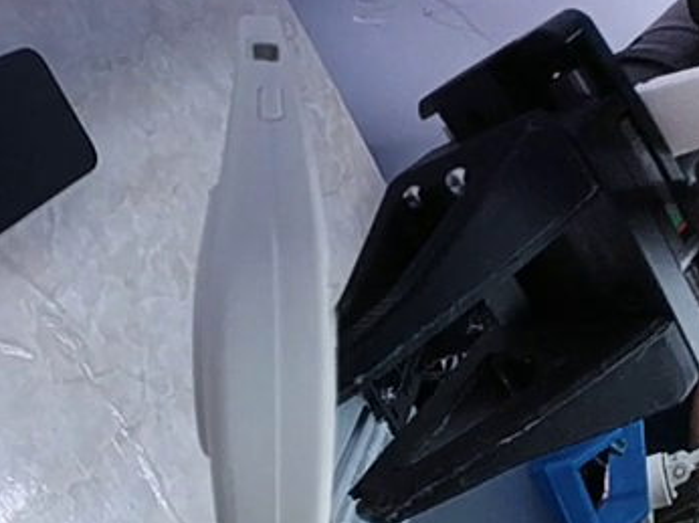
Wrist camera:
Question: Is the gap between the camera and point (279, 120) smaller than 10 cm?
Answer: Yep

Question: Pick the farther one: point (403, 136) or point (659, 219).
Answer: point (403, 136)

Question: How far off is point (360, 93) from whoever took this picture, in cm? A rough figure will do.
Answer: 73

